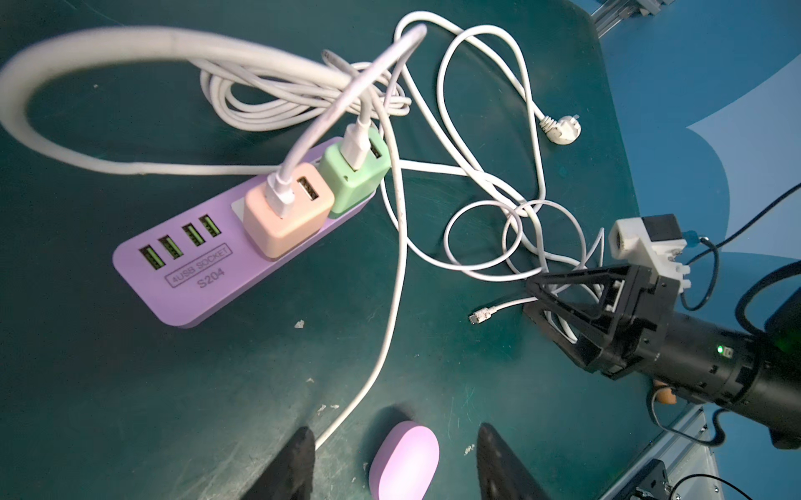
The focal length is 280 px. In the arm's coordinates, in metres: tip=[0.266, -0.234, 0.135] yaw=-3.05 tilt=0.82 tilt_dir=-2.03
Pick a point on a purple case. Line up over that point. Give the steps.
Purple case: at (405, 463)
Where the gripper would land: (310, 380)
Error right in the image ≈ 0.066 m
Error up in the image ≈ -0.056 m
Image right, in the arm's axes = (cos(yaw), sin(yaw)) = (cos(-3.05), sin(-3.05)) = (-0.996, -0.091)
Image up, in the arm's axes = (-sin(yaw), cos(yaw)) = (0.091, -0.996)
Move = error right × image right + error up × image up = 0.066 × (-0.996, -0.091) + (-0.056) × (0.091, -0.996) = (-0.071, 0.050) m
Target = tip + move = (0.266, -0.234) + (-0.071, 0.050) = (0.195, -0.184) m
Length of the move = √((-0.071)² + 0.050²) = 0.087 m
Lined up before moving (within 0.02 m)? 0.087 ≥ 0.02, so no
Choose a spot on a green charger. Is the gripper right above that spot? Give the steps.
Green charger: at (353, 179)
Where the gripper would land: (310, 380)
Error right in the image ≈ -0.002 m
Error up in the image ≈ 0.107 m
Image right, in the arm's axes = (cos(yaw), sin(yaw)) = (cos(-3.05), sin(-3.05)) = (-0.996, -0.091)
Image up, in the arm's axes = (-sin(yaw), cos(yaw)) = (0.091, -0.996)
Move = error right × image right + error up × image up = -0.002 × (-0.996, -0.091) + 0.107 × (0.091, -0.996) = (0.012, -0.106) m
Target = tip + move = (0.266, -0.234) + (0.012, -0.106) = (0.278, -0.340) m
Length of the move = √(0.012² + (-0.106)²) = 0.107 m
Lined up (within 0.02 m)? 0.107 ≥ 0.02, so no
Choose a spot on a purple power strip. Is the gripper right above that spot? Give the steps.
Purple power strip: at (173, 285)
Where the gripper would land: (310, 380)
Error right in the image ≈ -0.081 m
Error up in the image ≈ 0.054 m
Image right, in the arm's axes = (cos(yaw), sin(yaw)) = (cos(-3.05), sin(-3.05)) = (-0.996, -0.091)
Image up, in the arm's axes = (-sin(yaw), cos(yaw)) = (0.091, -0.996)
Move = error right × image right + error up × image up = -0.081 × (-0.996, -0.091) + 0.054 × (0.091, -0.996) = (0.086, -0.046) m
Target = tip + move = (0.266, -0.234) + (0.086, -0.046) = (0.352, -0.280) m
Length of the move = √(0.086² + (-0.046)²) = 0.098 m
Lined up (within 0.02 m)? 0.098 ≥ 0.02, so no
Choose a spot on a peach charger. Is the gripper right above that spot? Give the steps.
Peach charger: at (282, 225)
Where the gripper would land: (310, 380)
Error right in the image ≈ -0.036 m
Error up in the image ≈ 0.078 m
Image right, in the arm's axes = (cos(yaw), sin(yaw)) = (cos(-3.05), sin(-3.05)) = (-0.996, -0.091)
Image up, in the arm's axes = (-sin(yaw), cos(yaw)) = (0.091, -0.996)
Move = error right × image right + error up × image up = -0.036 × (-0.996, -0.091) + 0.078 × (0.091, -0.996) = (0.043, -0.074) m
Target = tip + move = (0.266, -0.234) + (0.043, -0.074) = (0.309, -0.308) m
Length of the move = √(0.043² + (-0.074)²) = 0.086 m
Lined up (within 0.02 m)? 0.086 ≥ 0.02, so no
